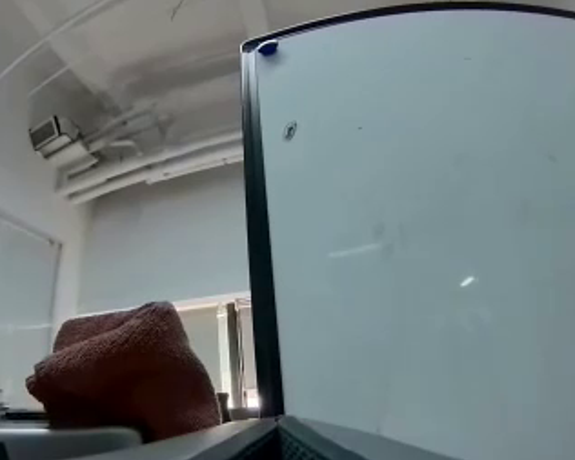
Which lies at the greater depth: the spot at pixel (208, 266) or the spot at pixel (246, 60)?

spot at pixel (208, 266)

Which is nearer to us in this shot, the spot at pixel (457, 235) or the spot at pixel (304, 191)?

spot at pixel (457, 235)

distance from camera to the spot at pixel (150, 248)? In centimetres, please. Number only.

217.6

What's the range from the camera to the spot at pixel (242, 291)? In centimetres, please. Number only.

191.2

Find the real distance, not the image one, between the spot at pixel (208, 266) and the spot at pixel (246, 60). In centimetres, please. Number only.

182.3

